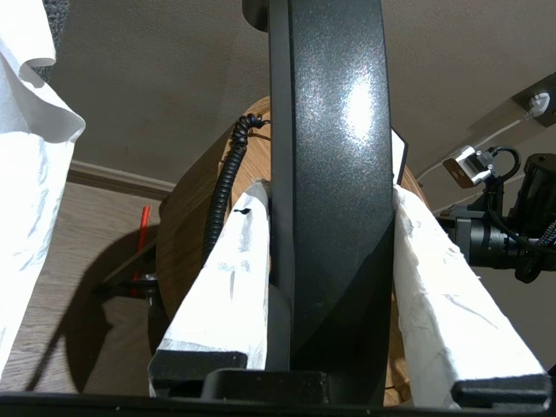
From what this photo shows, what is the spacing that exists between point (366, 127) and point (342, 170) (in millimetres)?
13

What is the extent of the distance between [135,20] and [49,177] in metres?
0.34

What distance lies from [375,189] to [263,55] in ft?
1.71

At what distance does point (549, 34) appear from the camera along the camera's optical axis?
571 millimetres

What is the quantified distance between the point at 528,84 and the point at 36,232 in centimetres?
79.2

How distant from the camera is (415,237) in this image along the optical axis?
8.2 centimetres

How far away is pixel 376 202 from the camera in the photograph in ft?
0.31

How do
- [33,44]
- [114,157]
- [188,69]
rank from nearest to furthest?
1. [33,44]
2. [188,69]
3. [114,157]

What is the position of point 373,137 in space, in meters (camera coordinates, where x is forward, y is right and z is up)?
(0.096, 0.025, 0.018)

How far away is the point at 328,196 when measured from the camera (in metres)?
0.09

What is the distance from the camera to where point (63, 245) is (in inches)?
31.57

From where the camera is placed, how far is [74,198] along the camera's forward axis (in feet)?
2.75

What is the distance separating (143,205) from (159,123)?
304mm

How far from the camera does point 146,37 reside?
51.5 centimetres

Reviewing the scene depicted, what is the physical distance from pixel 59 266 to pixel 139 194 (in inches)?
9.33

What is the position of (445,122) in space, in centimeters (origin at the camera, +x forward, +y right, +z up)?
(76.4, 34.9, 17.9)

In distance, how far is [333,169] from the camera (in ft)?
0.30

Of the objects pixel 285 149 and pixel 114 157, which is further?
pixel 114 157

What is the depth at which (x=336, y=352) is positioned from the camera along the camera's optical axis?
0.09 m

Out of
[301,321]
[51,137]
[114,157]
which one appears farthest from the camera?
[114,157]

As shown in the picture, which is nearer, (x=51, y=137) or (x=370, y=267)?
(x=370, y=267)

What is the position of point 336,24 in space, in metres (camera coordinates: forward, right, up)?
(0.099, 0.016, 0.049)

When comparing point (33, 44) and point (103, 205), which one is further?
point (103, 205)
